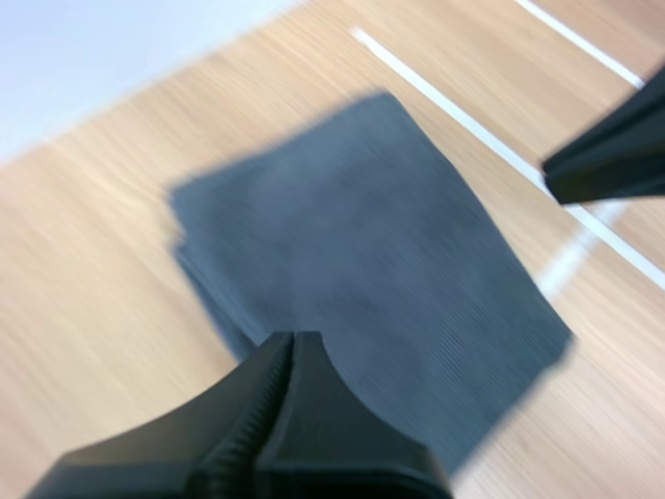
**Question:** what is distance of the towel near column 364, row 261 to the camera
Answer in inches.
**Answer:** About 9 inches.

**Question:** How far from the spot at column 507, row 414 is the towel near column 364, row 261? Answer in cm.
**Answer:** Straight line: 12 centimetres.

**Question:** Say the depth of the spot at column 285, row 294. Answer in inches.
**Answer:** I'd say 9 inches.

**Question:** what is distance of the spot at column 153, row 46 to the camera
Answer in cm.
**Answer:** It's about 30 centimetres away.

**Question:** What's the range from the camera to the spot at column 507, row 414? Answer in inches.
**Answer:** Looks like 9 inches.

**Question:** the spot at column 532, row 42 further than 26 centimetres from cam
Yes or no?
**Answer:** yes

